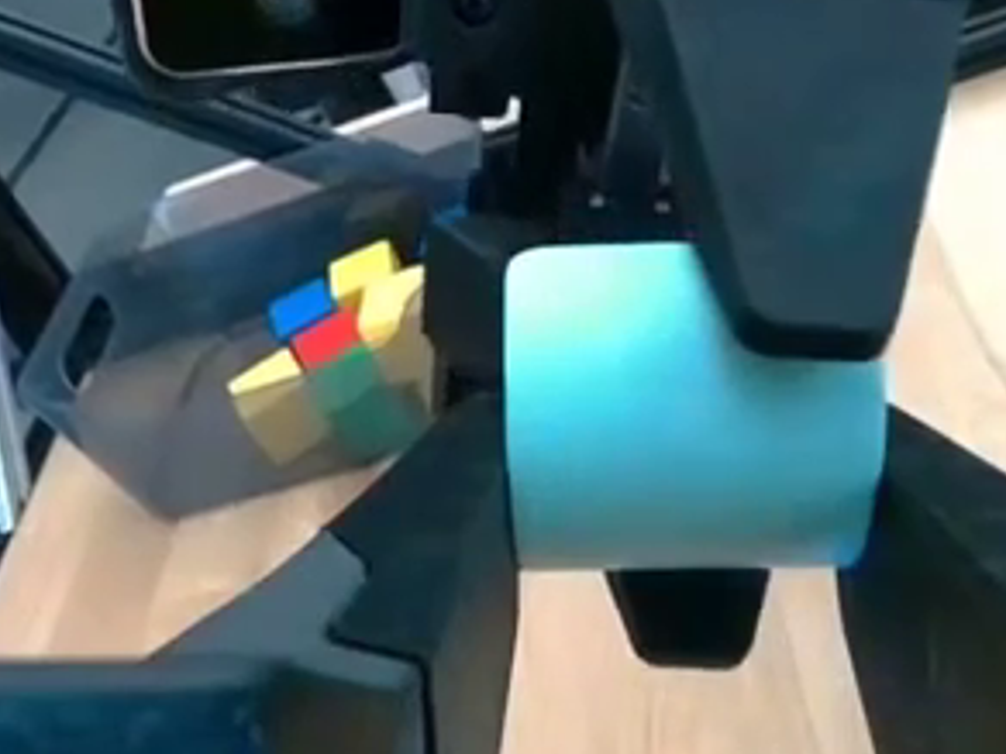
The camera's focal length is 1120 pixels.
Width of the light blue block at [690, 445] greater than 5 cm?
no
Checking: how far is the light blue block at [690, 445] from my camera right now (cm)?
~8.7 cm
